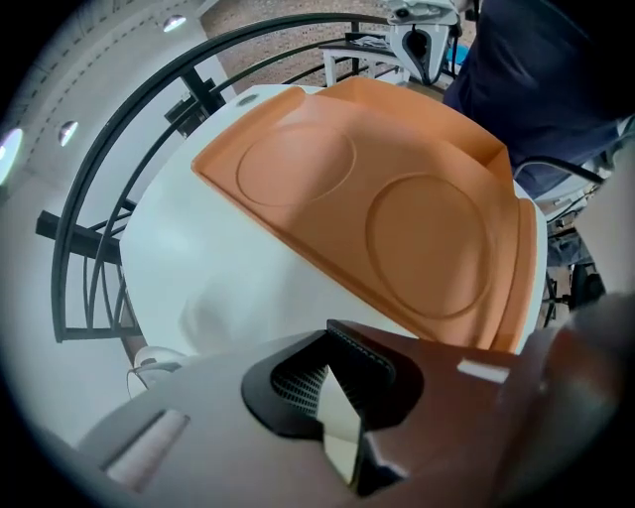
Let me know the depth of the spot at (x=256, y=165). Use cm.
8.9
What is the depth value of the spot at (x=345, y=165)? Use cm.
8.3
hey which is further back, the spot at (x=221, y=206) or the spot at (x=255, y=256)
spot at (x=221, y=206)
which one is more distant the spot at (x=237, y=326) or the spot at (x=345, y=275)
spot at (x=237, y=326)
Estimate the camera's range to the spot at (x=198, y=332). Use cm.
13.7
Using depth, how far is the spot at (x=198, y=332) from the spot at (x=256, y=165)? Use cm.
19.3
